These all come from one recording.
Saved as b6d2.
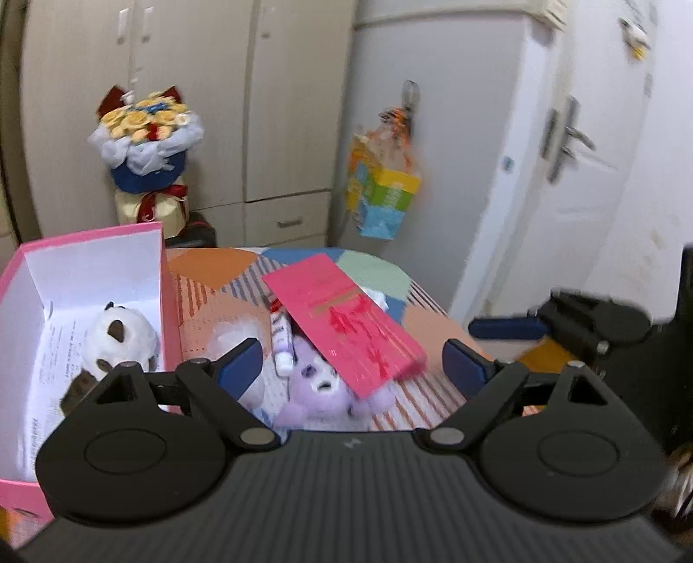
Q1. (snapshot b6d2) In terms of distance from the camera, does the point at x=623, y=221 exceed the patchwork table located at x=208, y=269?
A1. yes

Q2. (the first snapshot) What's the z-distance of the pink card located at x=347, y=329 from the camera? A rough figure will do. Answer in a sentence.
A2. That's 323 millimetres.

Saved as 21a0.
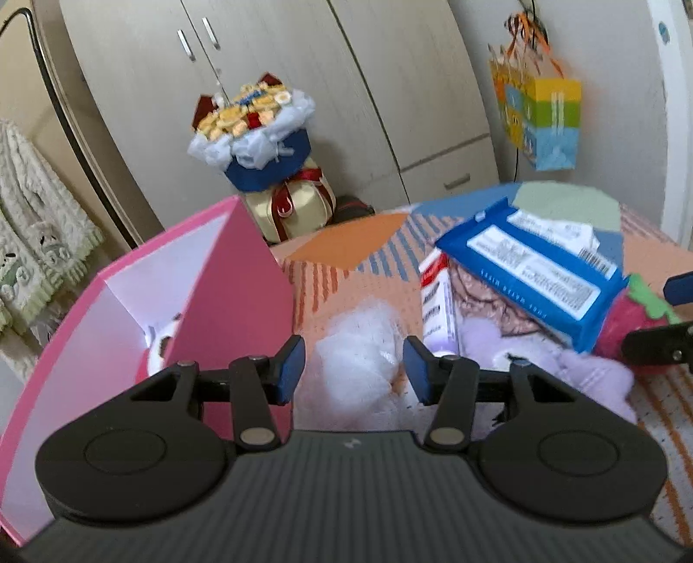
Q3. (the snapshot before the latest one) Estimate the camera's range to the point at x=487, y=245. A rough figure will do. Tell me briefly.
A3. Roughly 724 millimetres.

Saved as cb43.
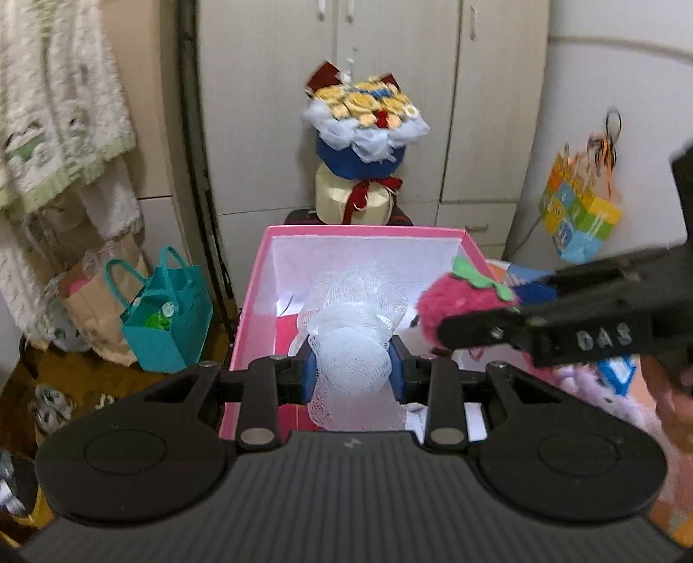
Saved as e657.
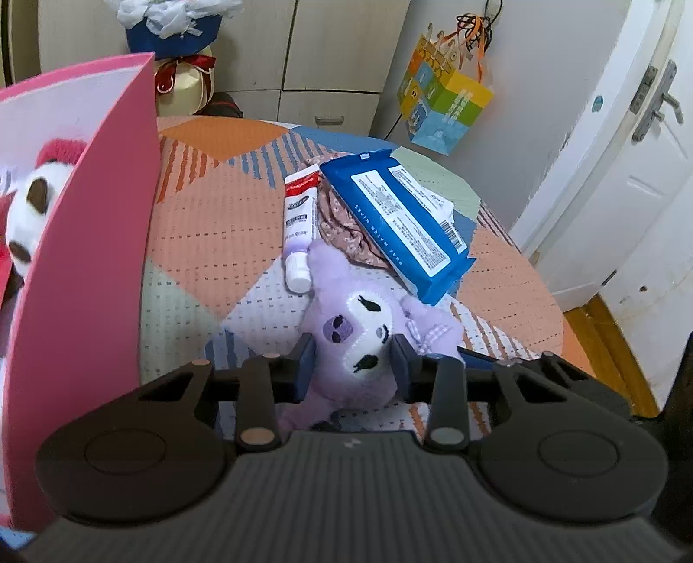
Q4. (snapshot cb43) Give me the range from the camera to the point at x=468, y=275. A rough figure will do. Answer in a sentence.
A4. That's 174 millimetres.

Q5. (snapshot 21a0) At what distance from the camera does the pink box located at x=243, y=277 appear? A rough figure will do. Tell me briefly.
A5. Looks like 210 millimetres.

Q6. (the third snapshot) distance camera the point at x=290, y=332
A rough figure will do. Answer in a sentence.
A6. I'd say 334 millimetres.

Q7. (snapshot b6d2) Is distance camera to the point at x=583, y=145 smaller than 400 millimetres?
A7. no

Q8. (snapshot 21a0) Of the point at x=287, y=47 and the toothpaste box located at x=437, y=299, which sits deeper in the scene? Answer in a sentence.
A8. The point at x=287, y=47 is the farther one.

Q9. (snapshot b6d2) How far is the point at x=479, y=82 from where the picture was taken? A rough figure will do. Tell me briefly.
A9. Looks like 585 millimetres.

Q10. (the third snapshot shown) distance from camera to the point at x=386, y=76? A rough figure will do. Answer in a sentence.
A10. It's 658 millimetres away.

